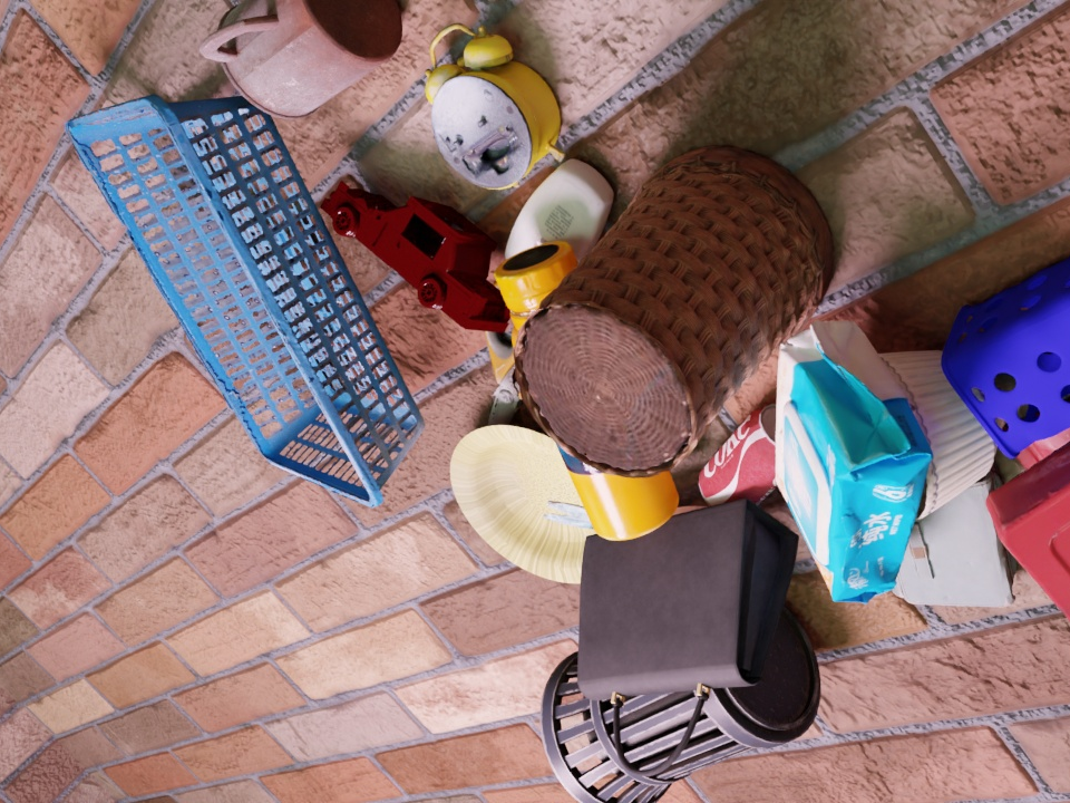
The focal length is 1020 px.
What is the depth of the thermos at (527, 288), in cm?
78.6
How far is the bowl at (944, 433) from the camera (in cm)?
68.6
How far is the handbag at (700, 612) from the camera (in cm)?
80.4
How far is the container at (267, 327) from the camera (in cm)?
89.2
